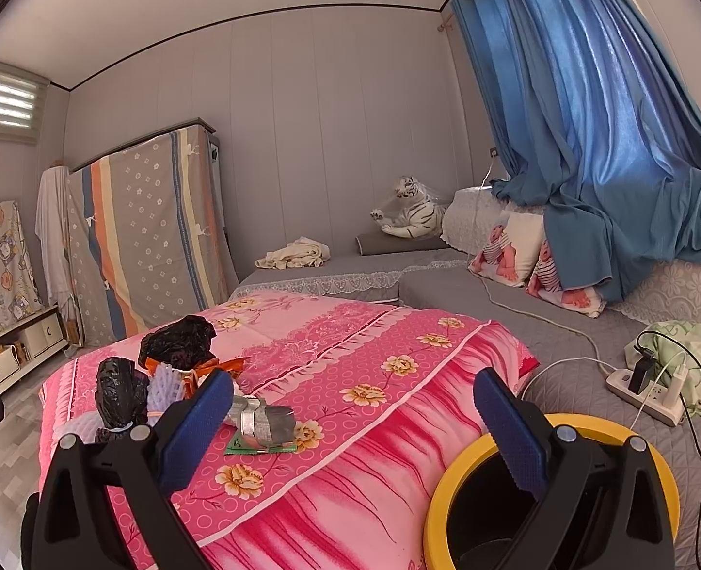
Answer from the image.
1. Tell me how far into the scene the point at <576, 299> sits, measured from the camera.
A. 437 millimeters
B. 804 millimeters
B.
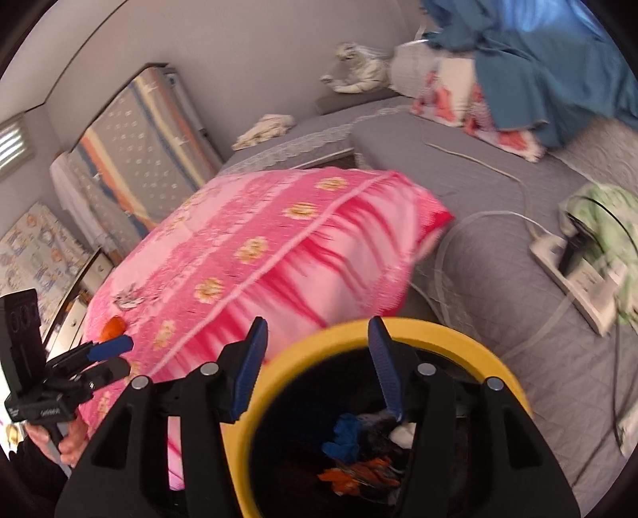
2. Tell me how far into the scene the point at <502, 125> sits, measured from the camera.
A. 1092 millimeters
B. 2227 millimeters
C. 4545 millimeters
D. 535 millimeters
D.
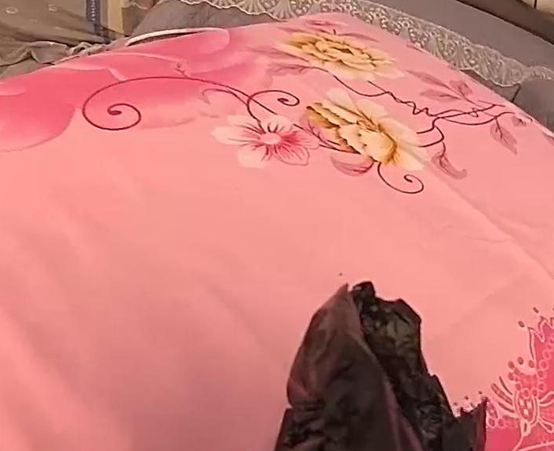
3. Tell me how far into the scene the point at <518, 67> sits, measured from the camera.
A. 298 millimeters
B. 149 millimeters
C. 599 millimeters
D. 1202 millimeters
D.
